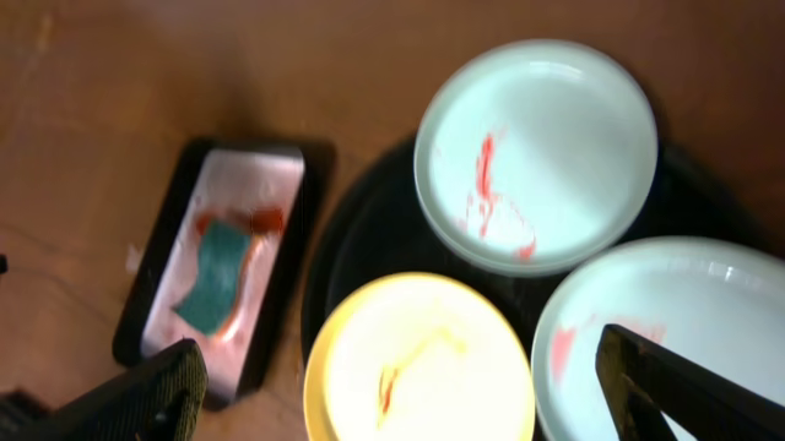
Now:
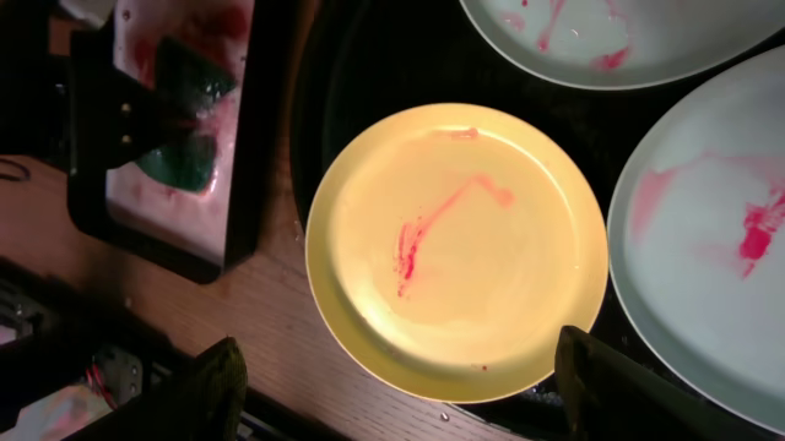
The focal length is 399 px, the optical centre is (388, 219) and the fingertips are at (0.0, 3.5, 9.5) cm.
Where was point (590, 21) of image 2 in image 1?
[509, 224]
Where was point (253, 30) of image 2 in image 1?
[285, 232]
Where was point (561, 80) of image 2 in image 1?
[494, 260]
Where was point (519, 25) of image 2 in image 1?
[464, 225]
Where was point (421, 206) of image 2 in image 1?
[398, 352]
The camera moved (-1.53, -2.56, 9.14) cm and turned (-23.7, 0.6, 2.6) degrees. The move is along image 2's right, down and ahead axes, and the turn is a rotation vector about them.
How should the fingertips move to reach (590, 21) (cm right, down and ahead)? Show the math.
In image 1: (509, 224)
Lens distortion: small
Without the rotation = (509, 224) rotated by (23.7, -0.6, -2.6) degrees = (511, 44)
Shift in x = 511 − 590 = -79 px
Pixels from centre = 511 − 388 = 123 px
Depth = (focal length × move right − pixels from centre × move ahead) ÷ shift = (399 × (-1.53) − 123 × 9.14) ÷ (-79) = (-610.47 − 1124.22) ÷ (-79) = -1734.69 ÷ (-79) = 22.0 cm
Right of the camera ≈ 11.3 cm
Down from the camera ≈ -11.1 cm
From the fingertips = (right, down, depth) − fingertips = (11.3, -11.1, 22.0) − (0.0, 3.5, 9.5) = (11.3, -14.6, 12.5) cm
If I closed now, would that point be between the fingertips? no
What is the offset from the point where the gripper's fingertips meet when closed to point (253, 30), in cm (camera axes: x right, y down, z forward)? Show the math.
In image 1: (285, 232)
Lens distortion: small, but the shift is too small to rely on once the turn is undone
Estimated depth ≈ 25.5 cm
Right of the camera = (x − centre x) × depth ÷ focal length = (253 − 388) × 25.5 ÷ 399 = -8.6 cm
Down from the camera = (y − centre y) × depth ÷ focal length = (30 − 219) × 25.5 ÷ 399 = -12.1 cm
From the fingertips = (right, down, depth) − fingertips = (-8.6, -12.1, 25.5) − (0.0, 3.5, 9.5) = (-8.6, -15.6, 16.0) cm
If I closed now, would that point be between the fingertips? no
